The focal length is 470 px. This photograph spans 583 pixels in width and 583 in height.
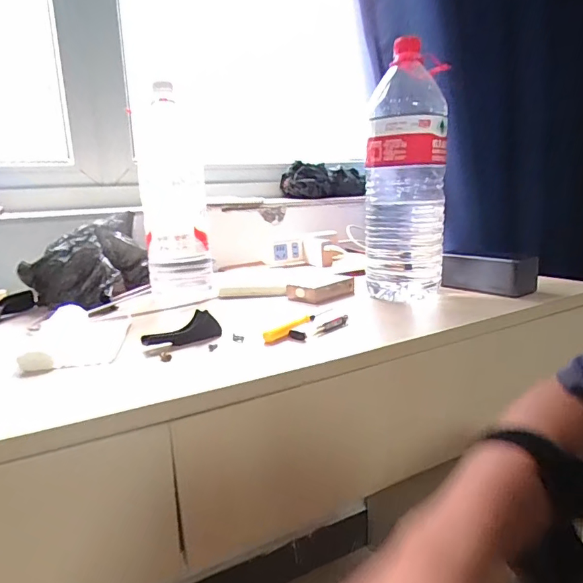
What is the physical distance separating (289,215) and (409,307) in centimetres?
44.9

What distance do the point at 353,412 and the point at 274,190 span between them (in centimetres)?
70.8

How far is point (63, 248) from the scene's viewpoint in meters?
0.65

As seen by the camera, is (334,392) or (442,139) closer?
(334,392)

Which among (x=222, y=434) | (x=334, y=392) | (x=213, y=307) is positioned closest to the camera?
(x=222, y=434)

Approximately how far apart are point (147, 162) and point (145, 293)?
19.4cm

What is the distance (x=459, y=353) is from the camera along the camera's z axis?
1.666 ft

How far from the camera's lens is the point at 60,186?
35.19 inches

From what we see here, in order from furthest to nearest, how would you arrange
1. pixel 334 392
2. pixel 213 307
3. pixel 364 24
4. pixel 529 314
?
pixel 364 24, pixel 213 307, pixel 529 314, pixel 334 392

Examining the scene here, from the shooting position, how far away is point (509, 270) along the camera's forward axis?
24.15 inches

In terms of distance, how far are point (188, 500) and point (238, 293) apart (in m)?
0.35

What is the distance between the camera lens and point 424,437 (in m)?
0.50

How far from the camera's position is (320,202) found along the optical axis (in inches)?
40.61

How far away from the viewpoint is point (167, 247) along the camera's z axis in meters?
0.65

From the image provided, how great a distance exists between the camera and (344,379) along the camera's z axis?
0.44 m

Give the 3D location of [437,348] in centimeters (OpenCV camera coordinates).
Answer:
(15.3, 5.9, 49.3)

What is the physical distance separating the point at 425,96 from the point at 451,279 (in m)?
0.26

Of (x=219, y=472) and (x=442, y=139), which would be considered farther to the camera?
(x=442, y=139)

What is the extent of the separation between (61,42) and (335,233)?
2.071ft

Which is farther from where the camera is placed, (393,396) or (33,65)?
(33,65)

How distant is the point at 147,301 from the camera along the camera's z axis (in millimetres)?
714

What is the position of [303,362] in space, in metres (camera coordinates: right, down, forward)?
(0.012, 0.074, 0.489)

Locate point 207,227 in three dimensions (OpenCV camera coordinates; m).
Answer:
(-0.164, -0.125, 0.915)
